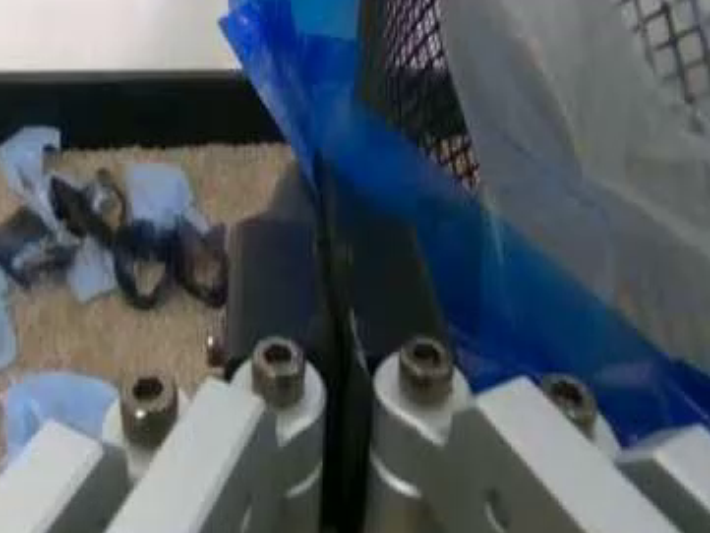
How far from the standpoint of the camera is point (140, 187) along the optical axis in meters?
0.449

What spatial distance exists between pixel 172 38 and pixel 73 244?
14.0cm

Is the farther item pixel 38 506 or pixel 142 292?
pixel 142 292

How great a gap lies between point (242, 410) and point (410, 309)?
33 millimetres

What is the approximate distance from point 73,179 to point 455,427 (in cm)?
44.0

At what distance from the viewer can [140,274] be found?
1.361 ft

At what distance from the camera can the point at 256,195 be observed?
1.595 feet

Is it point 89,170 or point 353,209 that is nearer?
point 353,209

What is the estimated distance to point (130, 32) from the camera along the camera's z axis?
0.451 meters

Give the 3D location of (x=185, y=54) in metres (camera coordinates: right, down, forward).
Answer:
(-0.130, -0.123, 0.476)

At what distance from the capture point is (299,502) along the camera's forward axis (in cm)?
9.0

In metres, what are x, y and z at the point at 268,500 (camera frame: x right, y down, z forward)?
(-0.011, 0.022, 0.082)

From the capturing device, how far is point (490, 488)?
7.8 centimetres

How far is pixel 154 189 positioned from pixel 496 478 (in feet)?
1.348

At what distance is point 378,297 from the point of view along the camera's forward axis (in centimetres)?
10.1

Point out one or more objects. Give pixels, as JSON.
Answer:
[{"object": "trash bin", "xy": [653, 56]}]

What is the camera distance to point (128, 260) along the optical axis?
408 mm

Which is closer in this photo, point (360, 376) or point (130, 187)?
point (360, 376)
